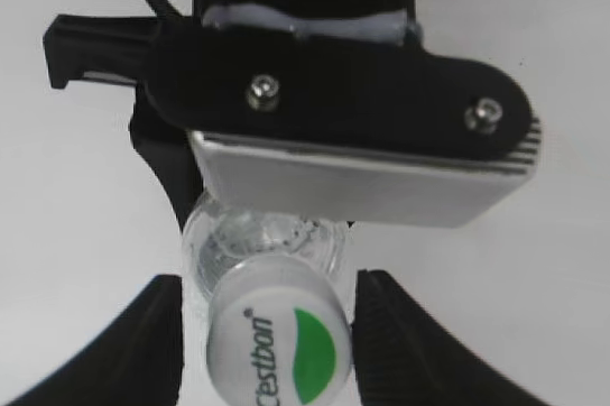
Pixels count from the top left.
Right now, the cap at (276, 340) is 0.3 inches from the gripper tips.
